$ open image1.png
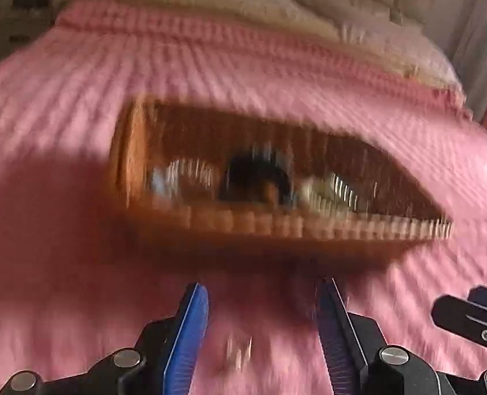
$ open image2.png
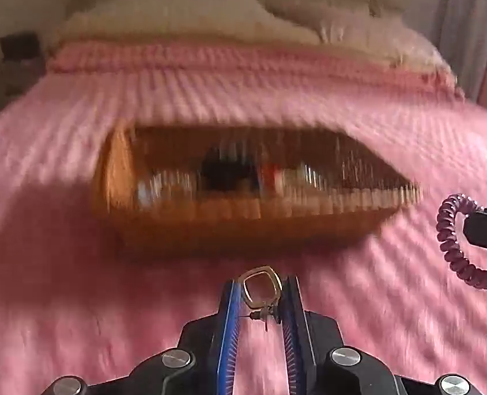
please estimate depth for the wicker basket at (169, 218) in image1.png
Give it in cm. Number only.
19.3
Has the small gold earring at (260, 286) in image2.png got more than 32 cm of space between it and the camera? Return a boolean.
False
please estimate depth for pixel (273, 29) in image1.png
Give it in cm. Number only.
109.1
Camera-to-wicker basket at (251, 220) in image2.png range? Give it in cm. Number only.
25.8
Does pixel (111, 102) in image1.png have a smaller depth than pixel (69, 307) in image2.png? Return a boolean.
False
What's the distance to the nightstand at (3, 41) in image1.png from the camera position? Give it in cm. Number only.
119.4
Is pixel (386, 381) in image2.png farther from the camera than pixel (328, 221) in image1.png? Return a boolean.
False
